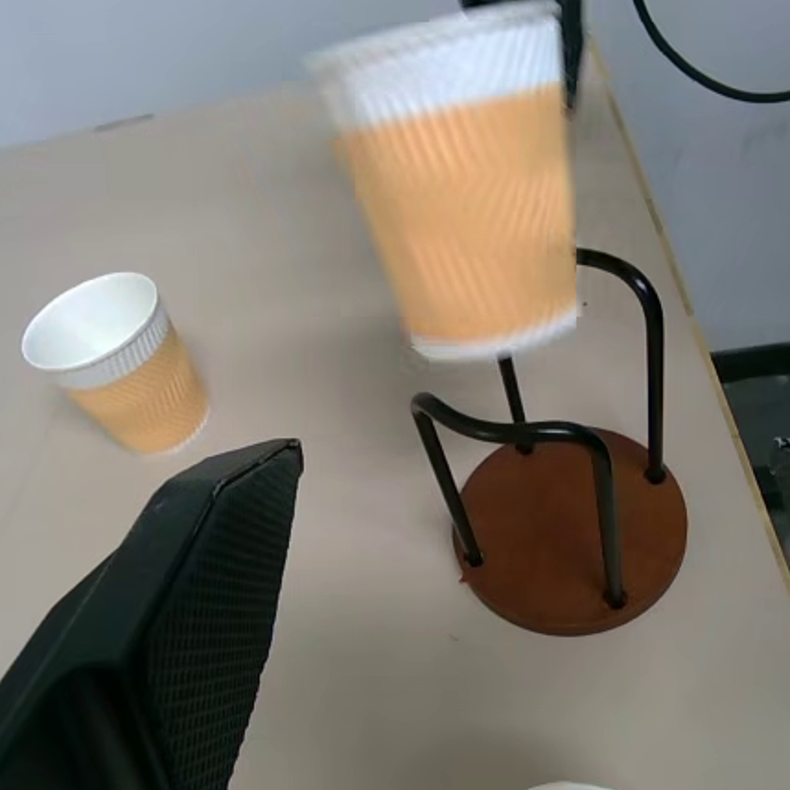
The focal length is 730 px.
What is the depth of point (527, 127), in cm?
19.1
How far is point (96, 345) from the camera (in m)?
0.382
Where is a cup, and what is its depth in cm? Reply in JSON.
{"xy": [113, 378], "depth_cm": 35.4}
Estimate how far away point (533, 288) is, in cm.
21.3
